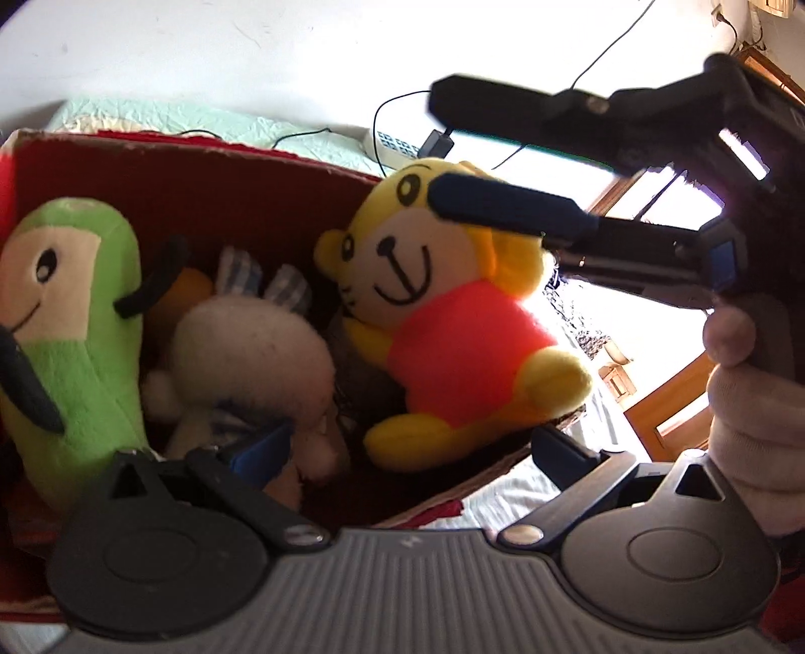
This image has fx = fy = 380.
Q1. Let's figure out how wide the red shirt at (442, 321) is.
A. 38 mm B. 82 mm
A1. B. 82 mm

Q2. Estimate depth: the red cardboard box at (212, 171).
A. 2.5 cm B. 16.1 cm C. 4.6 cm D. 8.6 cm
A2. B. 16.1 cm

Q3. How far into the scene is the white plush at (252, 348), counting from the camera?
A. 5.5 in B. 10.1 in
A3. A. 5.5 in

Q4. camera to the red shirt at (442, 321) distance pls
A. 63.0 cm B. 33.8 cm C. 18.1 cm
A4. C. 18.1 cm

